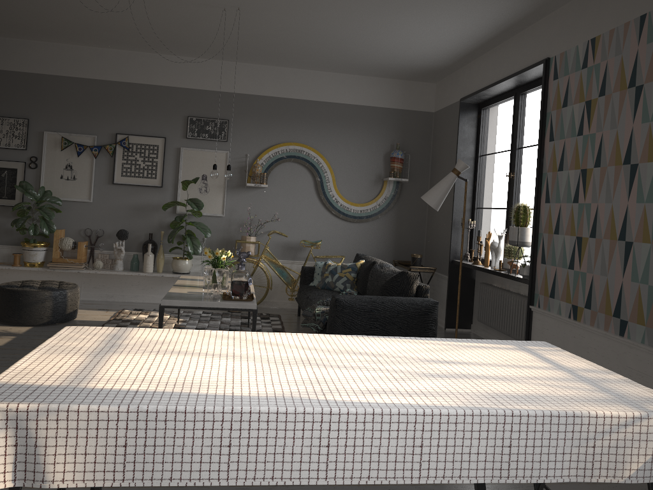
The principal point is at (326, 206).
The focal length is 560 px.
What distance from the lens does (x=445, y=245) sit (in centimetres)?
663

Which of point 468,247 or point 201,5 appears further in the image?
point 468,247

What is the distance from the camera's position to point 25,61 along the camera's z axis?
6.58m

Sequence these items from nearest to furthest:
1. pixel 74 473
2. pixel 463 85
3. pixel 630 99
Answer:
pixel 74 473, pixel 630 99, pixel 463 85

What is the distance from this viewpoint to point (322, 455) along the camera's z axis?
1.35m

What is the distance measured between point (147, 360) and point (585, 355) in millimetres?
3255

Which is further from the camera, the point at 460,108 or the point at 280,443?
the point at 460,108

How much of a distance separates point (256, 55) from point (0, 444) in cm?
582

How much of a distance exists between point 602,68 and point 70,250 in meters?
5.83

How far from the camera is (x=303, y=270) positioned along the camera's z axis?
21.2ft

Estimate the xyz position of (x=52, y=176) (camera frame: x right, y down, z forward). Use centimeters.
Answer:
(-321, -35, 662)

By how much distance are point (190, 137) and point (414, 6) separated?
332 centimetres

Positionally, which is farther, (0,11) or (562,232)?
(0,11)

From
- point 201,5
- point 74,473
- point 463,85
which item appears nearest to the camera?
point 74,473

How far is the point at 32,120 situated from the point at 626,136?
6.17 m

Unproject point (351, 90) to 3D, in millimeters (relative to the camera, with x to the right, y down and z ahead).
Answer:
(312, -1469, 7181)

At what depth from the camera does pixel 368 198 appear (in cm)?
722

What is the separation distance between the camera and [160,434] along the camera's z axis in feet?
4.25

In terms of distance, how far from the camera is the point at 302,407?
53.3 inches

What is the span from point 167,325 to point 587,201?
12.9 ft

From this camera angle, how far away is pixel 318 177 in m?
7.08

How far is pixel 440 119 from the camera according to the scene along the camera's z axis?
7.10 metres

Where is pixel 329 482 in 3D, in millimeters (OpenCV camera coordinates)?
(7, 664, 1357)
